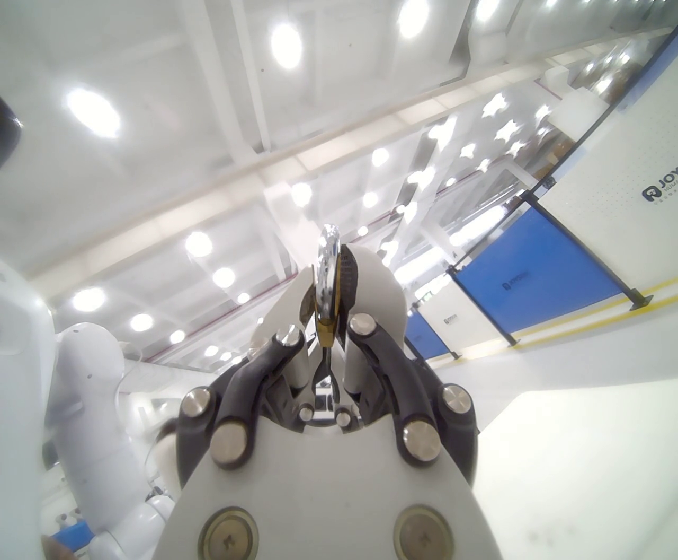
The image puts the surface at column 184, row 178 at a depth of 256 centimetres.
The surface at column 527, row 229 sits 231 centimetres from the camera.
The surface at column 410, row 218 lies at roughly 501 centimetres from the camera.
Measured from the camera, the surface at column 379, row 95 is 304 centimetres away.
